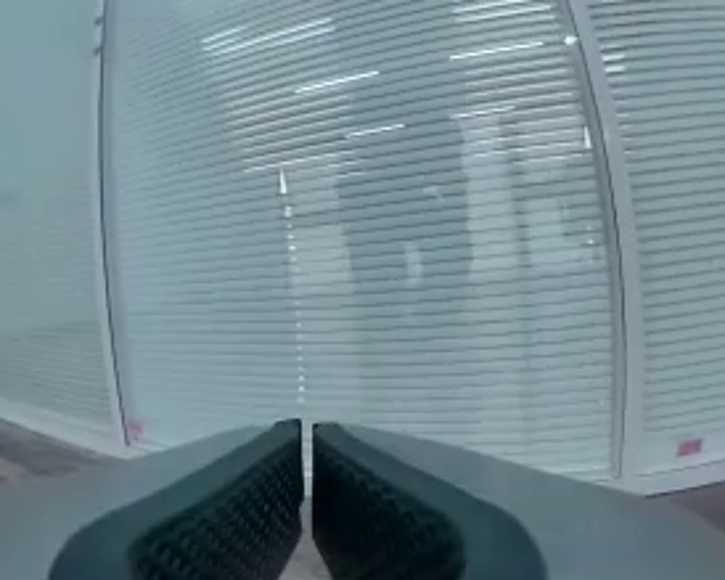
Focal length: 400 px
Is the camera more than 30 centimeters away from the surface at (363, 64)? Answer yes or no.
yes
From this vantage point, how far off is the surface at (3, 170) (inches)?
34.4 inches
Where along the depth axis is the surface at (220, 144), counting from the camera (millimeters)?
724 millimeters
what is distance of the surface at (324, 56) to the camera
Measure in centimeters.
66.3 centimeters
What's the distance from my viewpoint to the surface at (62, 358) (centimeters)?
87.9 centimeters
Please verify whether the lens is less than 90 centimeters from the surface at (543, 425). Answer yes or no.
yes
